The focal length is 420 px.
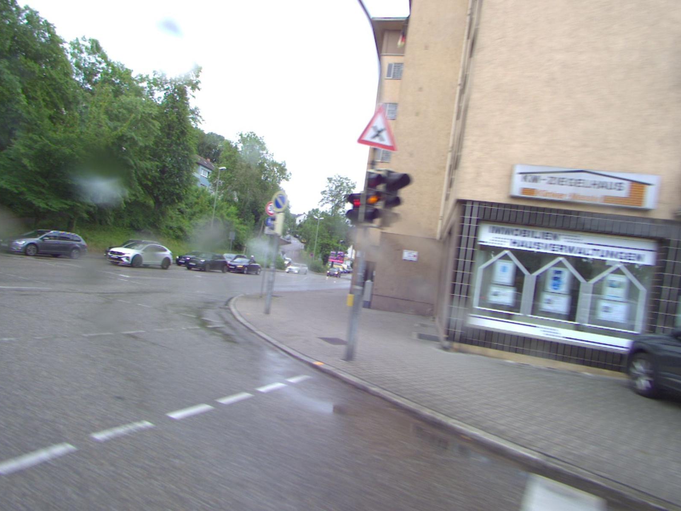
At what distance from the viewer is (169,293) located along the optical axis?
1512 cm

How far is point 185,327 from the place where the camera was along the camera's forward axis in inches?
338

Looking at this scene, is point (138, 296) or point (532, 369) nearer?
point (532, 369)

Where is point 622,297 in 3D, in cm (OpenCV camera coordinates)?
(580, 85, 902)

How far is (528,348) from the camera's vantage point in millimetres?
9142

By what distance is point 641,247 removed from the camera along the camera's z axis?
354 inches

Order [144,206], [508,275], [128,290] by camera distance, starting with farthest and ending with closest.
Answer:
1. [144,206]
2. [128,290]
3. [508,275]

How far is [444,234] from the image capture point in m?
14.9

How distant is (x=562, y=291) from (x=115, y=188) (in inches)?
1328

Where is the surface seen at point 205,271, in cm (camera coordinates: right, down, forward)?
(-987, 109, 3012)

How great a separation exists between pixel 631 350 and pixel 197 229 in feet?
159

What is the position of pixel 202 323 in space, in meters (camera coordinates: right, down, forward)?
(-3.19, 1.51, 9.50)

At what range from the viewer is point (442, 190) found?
61.2 feet

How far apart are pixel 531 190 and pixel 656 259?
2790 mm

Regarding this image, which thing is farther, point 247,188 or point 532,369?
point 247,188

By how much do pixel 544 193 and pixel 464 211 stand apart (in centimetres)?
157

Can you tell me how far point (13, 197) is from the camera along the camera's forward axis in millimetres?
26072

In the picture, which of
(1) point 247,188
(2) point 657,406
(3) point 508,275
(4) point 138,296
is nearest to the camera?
(2) point 657,406

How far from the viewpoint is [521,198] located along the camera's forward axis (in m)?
9.12

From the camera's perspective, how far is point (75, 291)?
11.7 metres

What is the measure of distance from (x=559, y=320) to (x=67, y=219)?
32.9 meters

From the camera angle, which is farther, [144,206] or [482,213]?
[144,206]

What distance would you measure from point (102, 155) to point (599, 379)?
110 ft
